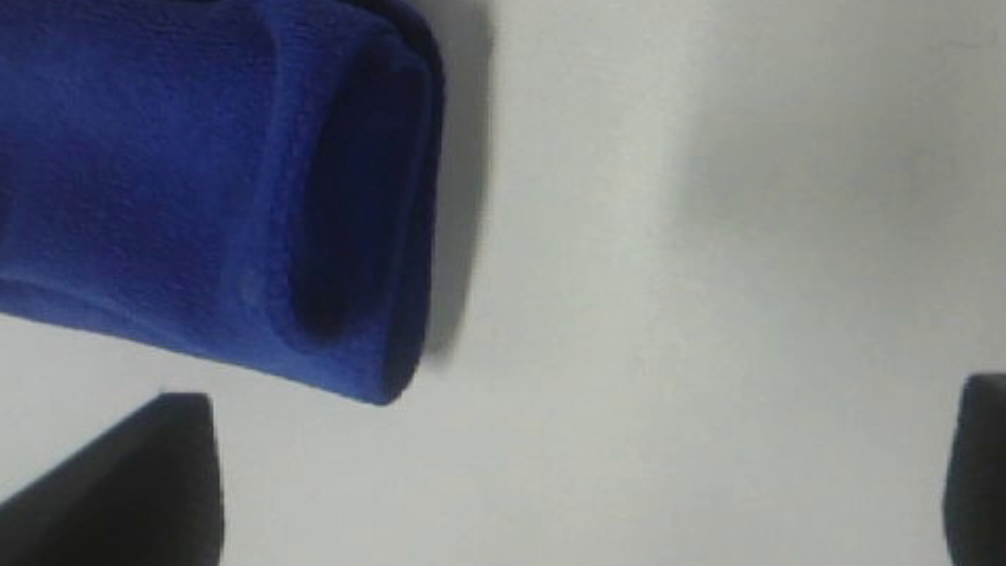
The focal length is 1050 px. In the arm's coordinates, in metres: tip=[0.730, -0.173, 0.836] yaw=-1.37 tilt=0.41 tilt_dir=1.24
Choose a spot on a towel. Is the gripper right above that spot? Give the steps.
Towel: at (132, 201)
Where the gripper would land: (723, 286)
Error right in the image ≈ -0.104 m
Error up in the image ≈ 0.015 m
Image right, in the arm's axes = (cos(yaw), sin(yaw)) = (cos(-1.37), sin(-1.37)) = (0.199, -0.980)
Image up, in the arm's axes = (-sin(yaw), cos(yaw)) = (0.980, 0.199)
Move = error right · image right + error up · image up = -0.104 · (0.199, -0.980) + 0.015 · (0.980, 0.199) = (-0.006, 0.105) m
Goal = tip + move = (0.730, -0.173) + (-0.006, 0.105) = (0.724, -0.068) m
Length of the move = √((-0.006)² + 0.105²) = 0.105 m
Lined up (within 0.02 m)? 0.105 ≥ 0.02, so no
